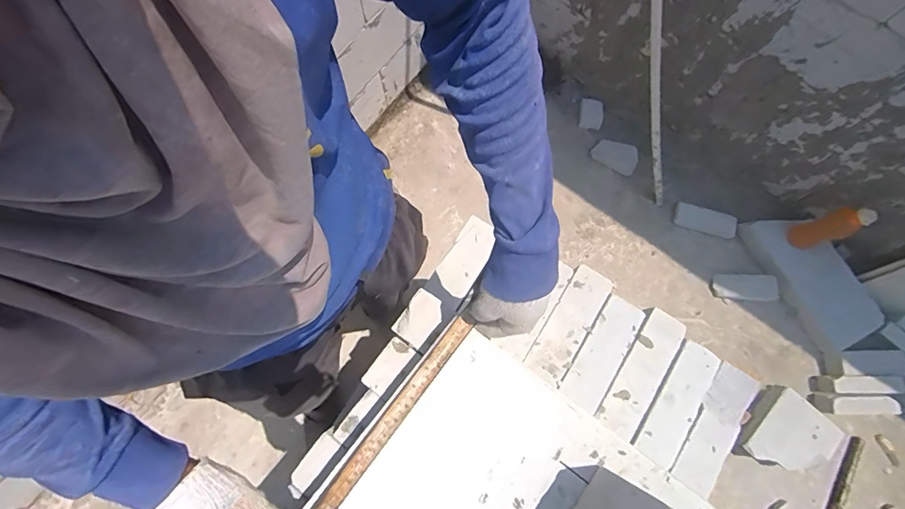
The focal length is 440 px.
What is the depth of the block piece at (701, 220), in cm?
147.4
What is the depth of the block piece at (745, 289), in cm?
139.8
